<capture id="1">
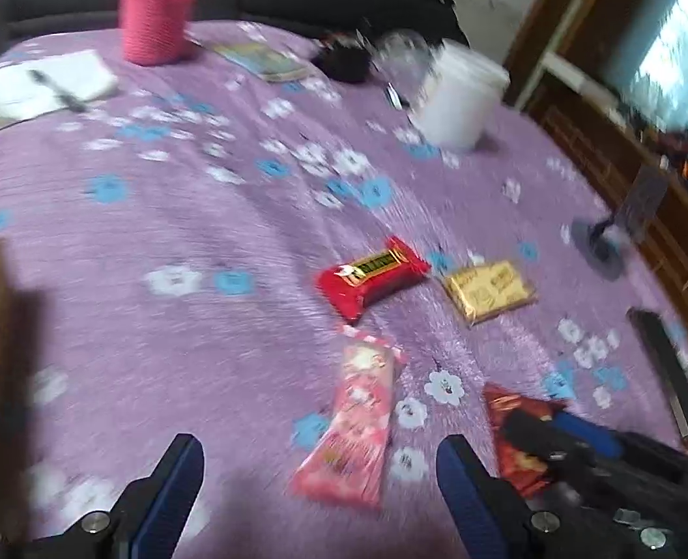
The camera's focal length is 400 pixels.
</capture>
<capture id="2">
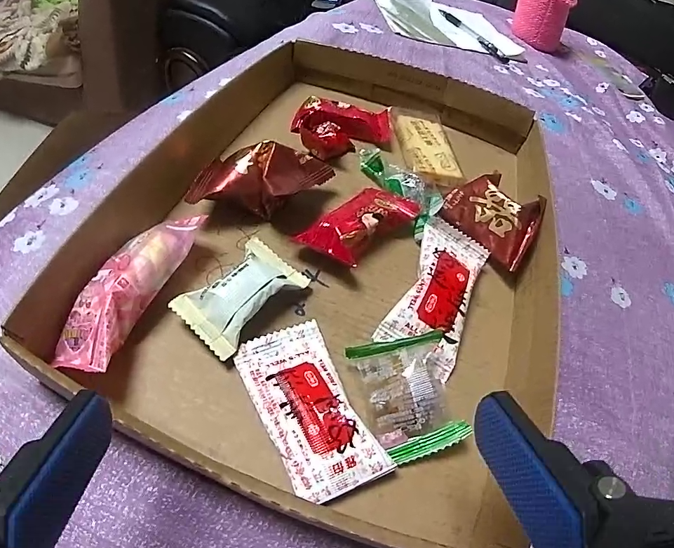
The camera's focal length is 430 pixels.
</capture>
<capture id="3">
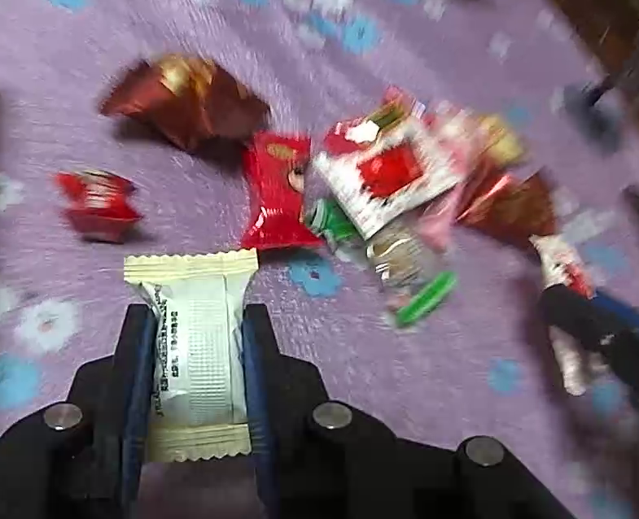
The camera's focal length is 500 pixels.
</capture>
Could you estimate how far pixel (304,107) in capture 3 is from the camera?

256 millimeters

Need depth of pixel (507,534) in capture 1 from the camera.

66 millimeters

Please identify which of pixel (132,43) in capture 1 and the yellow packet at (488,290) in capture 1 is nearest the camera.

the yellow packet at (488,290) in capture 1

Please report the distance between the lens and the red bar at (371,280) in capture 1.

221 millimeters

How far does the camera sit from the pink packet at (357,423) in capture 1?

165 millimeters

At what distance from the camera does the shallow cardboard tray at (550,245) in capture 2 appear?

207 millimeters

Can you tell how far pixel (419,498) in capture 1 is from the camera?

161 millimeters

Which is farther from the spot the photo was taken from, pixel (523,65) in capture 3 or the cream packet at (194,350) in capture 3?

pixel (523,65) in capture 3

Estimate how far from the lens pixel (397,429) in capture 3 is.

191 millimeters

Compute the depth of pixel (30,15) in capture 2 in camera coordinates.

1319 millimeters

